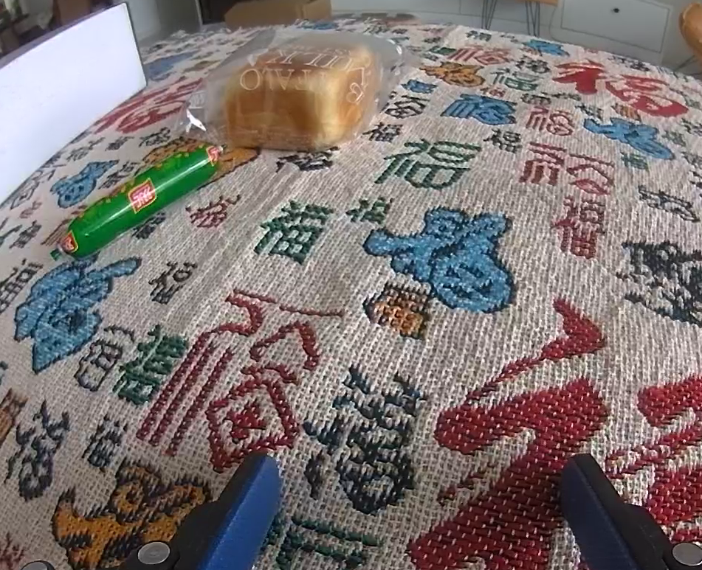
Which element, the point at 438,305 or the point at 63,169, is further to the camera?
the point at 63,169

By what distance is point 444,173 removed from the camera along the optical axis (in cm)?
20.8

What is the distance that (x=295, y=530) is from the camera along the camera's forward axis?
4.10 inches

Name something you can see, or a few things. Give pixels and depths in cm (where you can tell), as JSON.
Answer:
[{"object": "patterned tablecloth", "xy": [495, 268], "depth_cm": 16.3}, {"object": "cardboard box", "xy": [281, 9], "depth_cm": 238.0}, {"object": "green wrapped sausage", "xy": [145, 199], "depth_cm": 20.7}, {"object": "clear bag", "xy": [296, 94]}]

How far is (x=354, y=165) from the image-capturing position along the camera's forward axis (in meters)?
0.223

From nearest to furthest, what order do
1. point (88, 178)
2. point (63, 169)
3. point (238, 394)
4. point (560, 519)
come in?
point (560, 519), point (238, 394), point (88, 178), point (63, 169)

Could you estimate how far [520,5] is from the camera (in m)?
2.031

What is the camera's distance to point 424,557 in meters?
0.095

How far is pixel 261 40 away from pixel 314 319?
0.187 meters

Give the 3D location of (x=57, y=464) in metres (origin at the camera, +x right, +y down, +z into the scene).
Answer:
(-0.103, 0.056, 0.124)

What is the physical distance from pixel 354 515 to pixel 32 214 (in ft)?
0.953

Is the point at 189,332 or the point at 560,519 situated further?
the point at 189,332

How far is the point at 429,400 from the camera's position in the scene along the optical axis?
0.127 meters

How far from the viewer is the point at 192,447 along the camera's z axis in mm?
124

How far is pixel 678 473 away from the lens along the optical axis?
97 mm

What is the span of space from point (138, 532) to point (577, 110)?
1.040ft

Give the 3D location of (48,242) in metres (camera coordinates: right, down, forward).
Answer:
(-0.180, -0.031, 0.226)

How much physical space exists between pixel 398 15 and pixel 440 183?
2.690m
